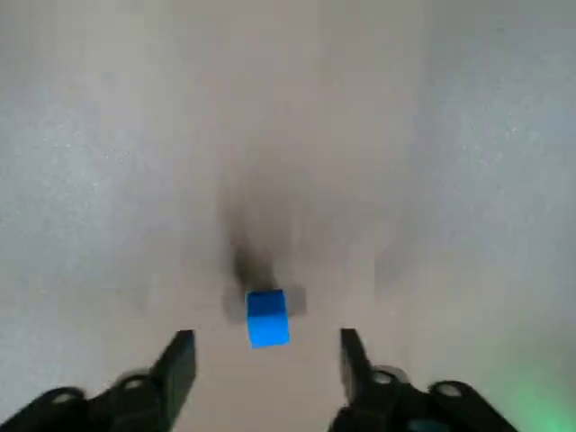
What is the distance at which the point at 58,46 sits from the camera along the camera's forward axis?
5.38 inches

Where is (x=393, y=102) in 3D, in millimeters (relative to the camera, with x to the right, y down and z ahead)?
(47, -52, 156)

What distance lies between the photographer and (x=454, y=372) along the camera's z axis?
0.716 feet

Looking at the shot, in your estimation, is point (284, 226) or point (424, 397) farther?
point (284, 226)

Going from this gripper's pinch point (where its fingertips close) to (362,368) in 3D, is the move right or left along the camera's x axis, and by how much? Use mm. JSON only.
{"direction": "right", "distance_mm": 32}

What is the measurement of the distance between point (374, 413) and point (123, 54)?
0.504 feet

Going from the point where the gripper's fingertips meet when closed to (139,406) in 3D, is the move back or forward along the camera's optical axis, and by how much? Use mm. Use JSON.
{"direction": "back", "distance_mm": 64}

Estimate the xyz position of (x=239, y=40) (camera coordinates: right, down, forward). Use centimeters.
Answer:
(-2.0, -7.2, 14.0)

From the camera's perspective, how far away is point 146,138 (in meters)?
0.151

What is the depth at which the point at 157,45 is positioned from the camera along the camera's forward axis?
13.9cm

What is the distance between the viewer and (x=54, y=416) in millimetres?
91

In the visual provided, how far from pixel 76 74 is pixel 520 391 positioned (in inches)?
12.19

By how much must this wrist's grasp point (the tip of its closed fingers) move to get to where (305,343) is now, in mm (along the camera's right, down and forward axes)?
(18, 18, 45)

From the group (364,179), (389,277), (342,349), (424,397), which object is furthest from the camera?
(389,277)

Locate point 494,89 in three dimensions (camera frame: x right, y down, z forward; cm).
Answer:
(9.3, -5.8, 15.7)

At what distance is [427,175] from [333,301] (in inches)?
3.25

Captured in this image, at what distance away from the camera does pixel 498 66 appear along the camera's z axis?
15.3 cm

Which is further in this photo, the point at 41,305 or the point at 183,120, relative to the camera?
the point at 41,305

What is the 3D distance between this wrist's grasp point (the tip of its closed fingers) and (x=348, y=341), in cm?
4.0

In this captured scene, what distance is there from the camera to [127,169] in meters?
0.157

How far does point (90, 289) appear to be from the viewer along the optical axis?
17.8cm

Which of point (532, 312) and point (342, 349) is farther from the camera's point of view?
point (532, 312)

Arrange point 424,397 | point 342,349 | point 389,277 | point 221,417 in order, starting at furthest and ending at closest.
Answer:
point 221,417 → point 389,277 → point 342,349 → point 424,397

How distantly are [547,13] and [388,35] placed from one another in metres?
0.067

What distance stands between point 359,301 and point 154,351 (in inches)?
4.66

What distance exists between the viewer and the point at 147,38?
0.455ft

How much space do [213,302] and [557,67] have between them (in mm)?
198
